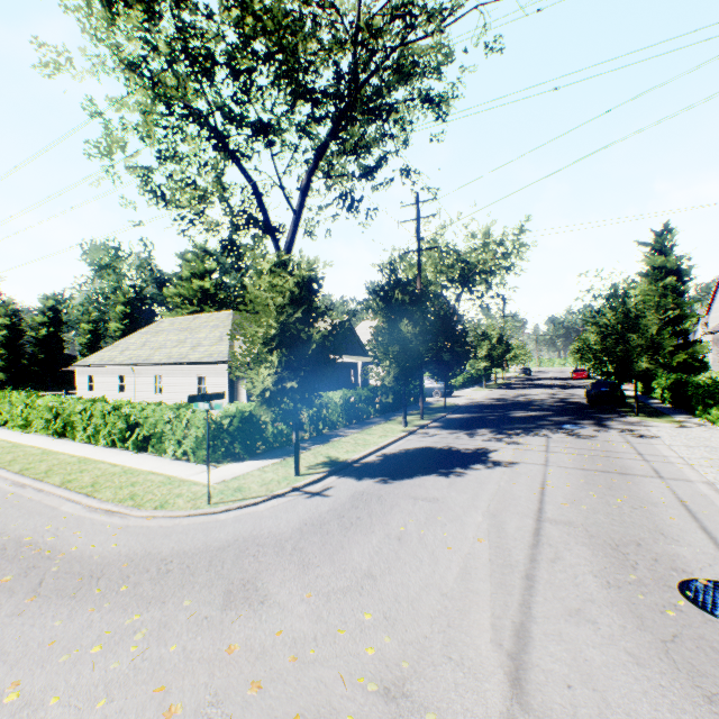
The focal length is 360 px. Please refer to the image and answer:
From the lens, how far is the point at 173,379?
26812mm

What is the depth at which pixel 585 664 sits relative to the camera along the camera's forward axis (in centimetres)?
374

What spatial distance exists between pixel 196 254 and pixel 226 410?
6029 centimetres

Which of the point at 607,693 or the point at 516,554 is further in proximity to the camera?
the point at 516,554

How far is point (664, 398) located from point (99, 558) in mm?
30276

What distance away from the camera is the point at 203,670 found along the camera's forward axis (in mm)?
3768

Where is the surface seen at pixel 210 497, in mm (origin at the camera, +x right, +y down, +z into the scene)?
(-3332, 3080, 8047)

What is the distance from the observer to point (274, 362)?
29.7 feet

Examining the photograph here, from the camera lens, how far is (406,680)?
11.8 feet

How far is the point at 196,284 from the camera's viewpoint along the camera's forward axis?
59.8 meters

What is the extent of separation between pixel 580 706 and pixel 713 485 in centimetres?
855

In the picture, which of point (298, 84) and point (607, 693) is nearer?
point (607, 693)

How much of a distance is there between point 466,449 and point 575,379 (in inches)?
1848

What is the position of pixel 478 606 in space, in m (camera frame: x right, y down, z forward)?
(1.54, 3.20, 4.66)

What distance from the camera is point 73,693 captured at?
352 cm

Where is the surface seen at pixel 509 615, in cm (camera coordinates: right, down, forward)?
(187, 319, 449)

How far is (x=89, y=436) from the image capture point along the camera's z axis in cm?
1484

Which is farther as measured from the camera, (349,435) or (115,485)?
(349,435)

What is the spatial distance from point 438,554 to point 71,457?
1302cm

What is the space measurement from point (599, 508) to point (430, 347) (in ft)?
29.7

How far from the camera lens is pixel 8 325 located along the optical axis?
47.2 metres

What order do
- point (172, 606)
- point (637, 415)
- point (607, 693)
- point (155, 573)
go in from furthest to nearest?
point (637, 415) > point (155, 573) > point (172, 606) > point (607, 693)

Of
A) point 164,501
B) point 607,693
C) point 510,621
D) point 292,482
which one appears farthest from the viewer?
point 292,482
